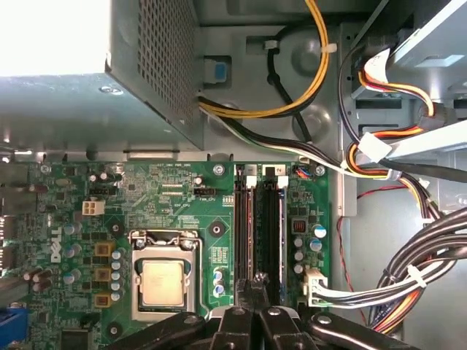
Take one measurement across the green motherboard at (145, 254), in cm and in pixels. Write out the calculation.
True size ≈ 23.1 cm
Edge pixels: (17, 256), (328, 253)
Size in the image = √((328 - 17)² + (256 - 253)²) = 311 px
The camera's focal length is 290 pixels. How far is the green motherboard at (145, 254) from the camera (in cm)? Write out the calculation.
Distance = focal length × true size / size in the image = 290 × 23.1 / 311 = 21.5 cm
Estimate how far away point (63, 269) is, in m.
0.215
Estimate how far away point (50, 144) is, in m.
0.198
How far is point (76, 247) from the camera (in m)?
0.213
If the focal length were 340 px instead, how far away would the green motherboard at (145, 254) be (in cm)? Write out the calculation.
Distance = focal length × true size / size in the image = 340 × 23.1 / 311 = 25.3 cm
